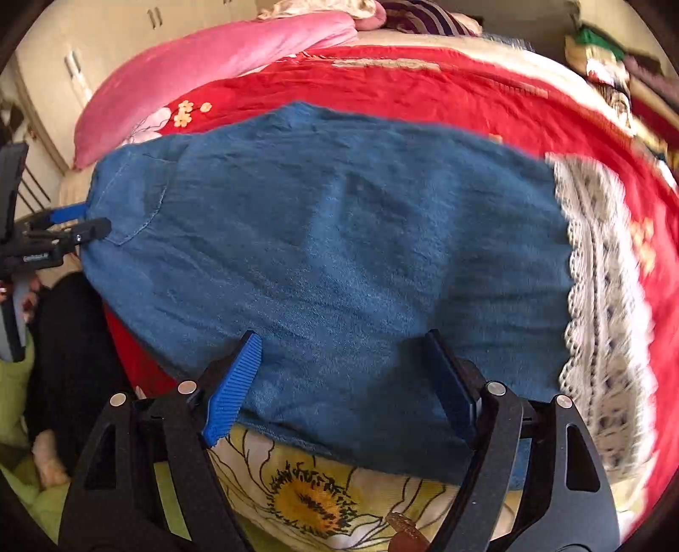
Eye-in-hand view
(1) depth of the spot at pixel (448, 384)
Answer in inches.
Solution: about 3.1 inches
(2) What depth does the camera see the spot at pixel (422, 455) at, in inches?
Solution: about 3.1 inches
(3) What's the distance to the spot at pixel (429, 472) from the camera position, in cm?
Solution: about 7.5 centimetres
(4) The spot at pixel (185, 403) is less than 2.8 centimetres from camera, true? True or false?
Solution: false
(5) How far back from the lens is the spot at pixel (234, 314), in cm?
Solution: about 11.7 centimetres
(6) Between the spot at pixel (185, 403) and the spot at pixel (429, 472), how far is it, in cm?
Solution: about 9.1 centimetres
